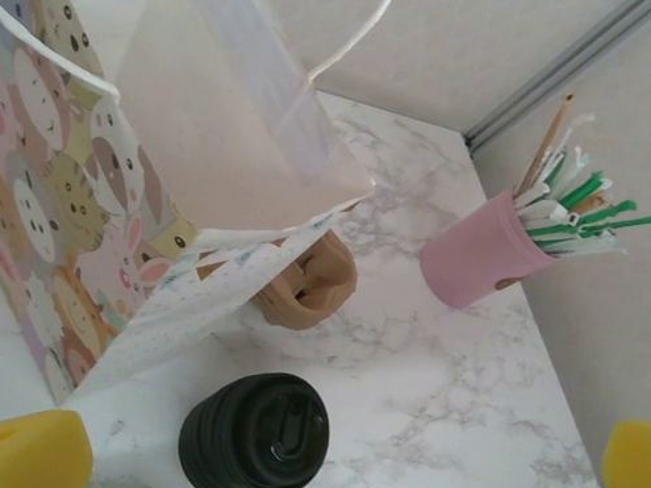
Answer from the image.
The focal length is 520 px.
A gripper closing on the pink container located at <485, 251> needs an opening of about 103 millimetres.
